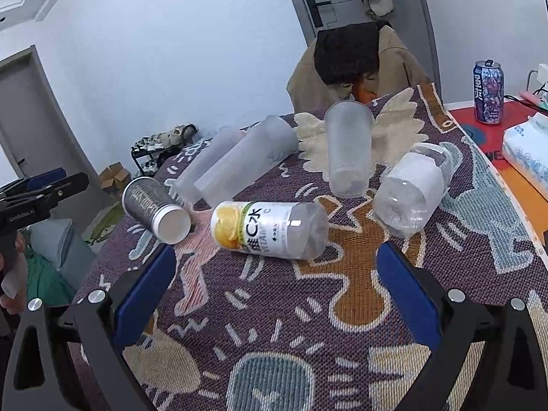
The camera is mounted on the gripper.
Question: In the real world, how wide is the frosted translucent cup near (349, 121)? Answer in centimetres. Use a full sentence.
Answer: To grasp the frosted translucent cup near (349, 121), the gripper must open about 6.2 centimetres.

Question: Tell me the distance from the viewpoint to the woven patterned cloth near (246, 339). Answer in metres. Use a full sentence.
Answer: The woven patterned cloth near (246, 339) appears at a camera distance of 0.207 metres.

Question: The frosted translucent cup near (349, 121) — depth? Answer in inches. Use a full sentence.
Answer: In camera coordinates, the frosted translucent cup near (349, 121) has a depth of 15.0 inches.

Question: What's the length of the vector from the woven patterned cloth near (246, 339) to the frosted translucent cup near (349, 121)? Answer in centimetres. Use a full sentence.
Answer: The direct distance between the woven patterned cloth near (246, 339) and the frosted translucent cup near (349, 121) works out to 33.0 centimetres.

